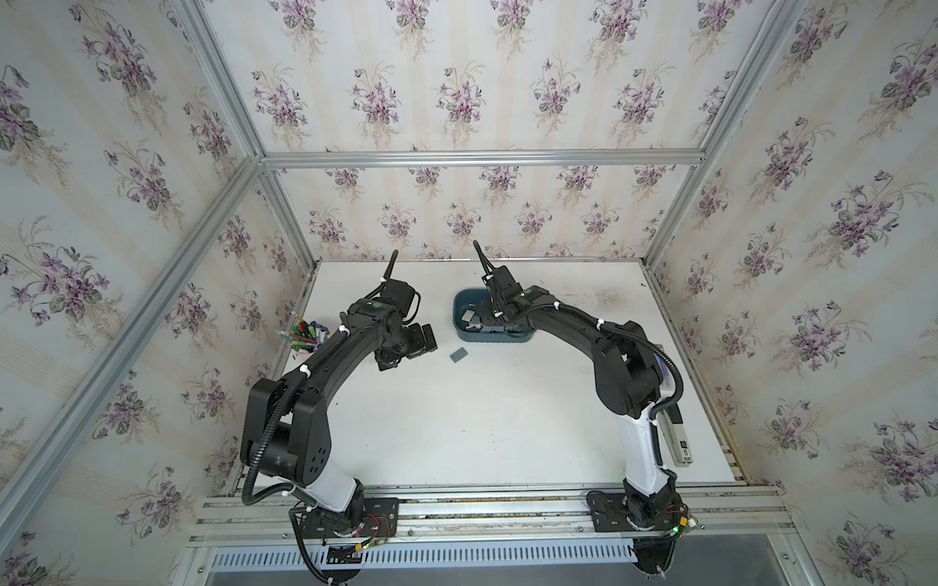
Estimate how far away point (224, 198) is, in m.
0.805
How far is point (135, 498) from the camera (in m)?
0.610
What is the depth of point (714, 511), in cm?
76.0
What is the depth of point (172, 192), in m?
0.700
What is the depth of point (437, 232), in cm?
117.2
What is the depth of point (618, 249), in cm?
124.6
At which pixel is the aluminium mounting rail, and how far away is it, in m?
(498, 514), 0.754 m
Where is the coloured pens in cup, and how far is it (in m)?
(302, 337), 0.887 m
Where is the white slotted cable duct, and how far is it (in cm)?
(231, 559), 69.4 cm
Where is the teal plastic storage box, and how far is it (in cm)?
(467, 327), 102.8 cm
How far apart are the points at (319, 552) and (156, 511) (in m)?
0.301
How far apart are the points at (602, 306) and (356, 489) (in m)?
0.829
